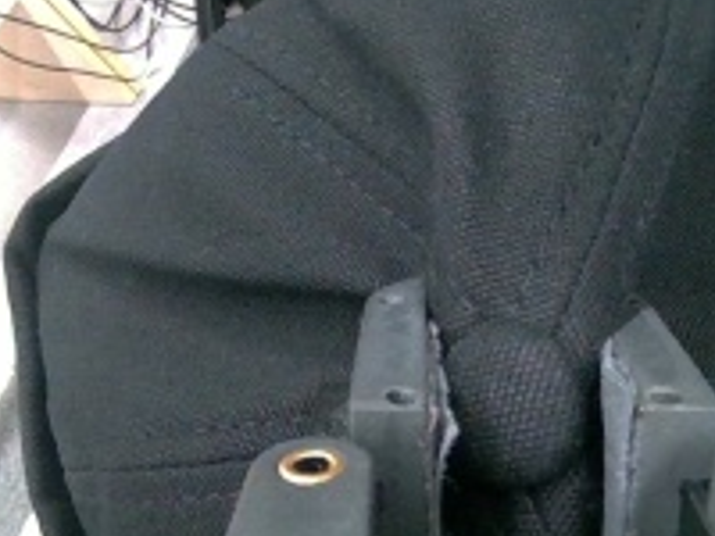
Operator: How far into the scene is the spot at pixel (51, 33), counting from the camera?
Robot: 62.8 in
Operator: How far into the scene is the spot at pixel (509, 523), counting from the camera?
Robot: 3.6 in
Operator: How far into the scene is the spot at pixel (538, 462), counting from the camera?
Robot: 3.5 in
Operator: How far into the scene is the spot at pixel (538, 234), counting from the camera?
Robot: 4.2 in
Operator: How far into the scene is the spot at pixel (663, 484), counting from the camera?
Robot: 3.1 in
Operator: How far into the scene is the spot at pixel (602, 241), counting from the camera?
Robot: 4.1 in
